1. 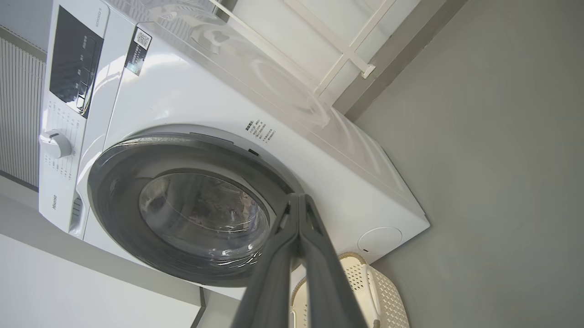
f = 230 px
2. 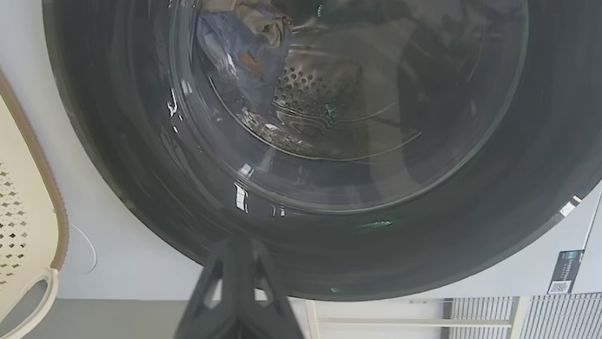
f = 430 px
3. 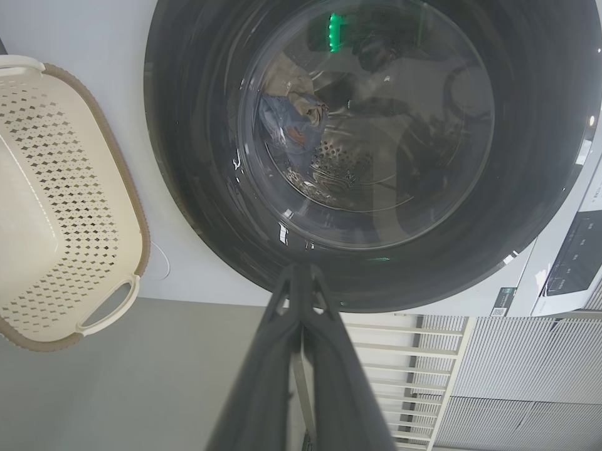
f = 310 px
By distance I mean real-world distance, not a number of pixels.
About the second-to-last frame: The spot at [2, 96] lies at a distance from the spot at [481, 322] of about 146.6 cm.
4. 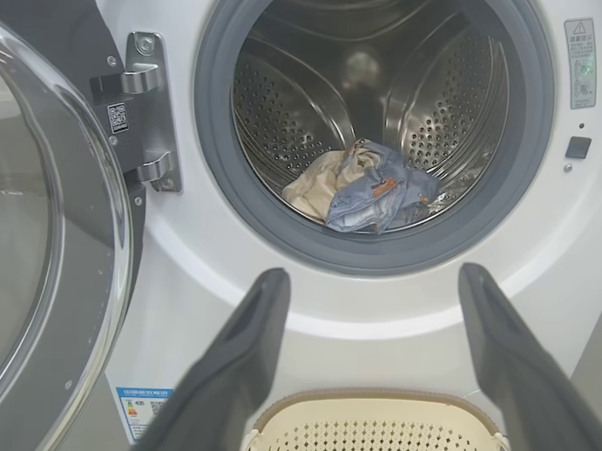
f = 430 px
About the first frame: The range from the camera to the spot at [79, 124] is 38.6 cm.
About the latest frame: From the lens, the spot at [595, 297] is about 42.5 cm away.
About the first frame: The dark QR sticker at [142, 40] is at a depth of 31.2 cm.
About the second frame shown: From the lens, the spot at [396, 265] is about 41.7 cm away.
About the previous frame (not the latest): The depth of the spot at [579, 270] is 39.5 cm.
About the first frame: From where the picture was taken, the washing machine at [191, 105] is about 35.7 cm away.
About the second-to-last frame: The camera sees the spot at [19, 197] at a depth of 40.8 cm.
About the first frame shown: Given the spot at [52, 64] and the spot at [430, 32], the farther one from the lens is the spot at [430, 32].
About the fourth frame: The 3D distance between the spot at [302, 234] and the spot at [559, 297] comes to 28.9 cm.
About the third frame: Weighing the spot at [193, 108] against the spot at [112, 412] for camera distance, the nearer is the spot at [193, 108].
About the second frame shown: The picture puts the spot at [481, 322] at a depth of 141.6 cm.
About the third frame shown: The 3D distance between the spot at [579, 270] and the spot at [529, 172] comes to 21.5 cm.
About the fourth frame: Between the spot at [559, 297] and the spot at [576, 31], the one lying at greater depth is the spot at [559, 297].
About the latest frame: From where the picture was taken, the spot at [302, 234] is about 45.4 cm away.
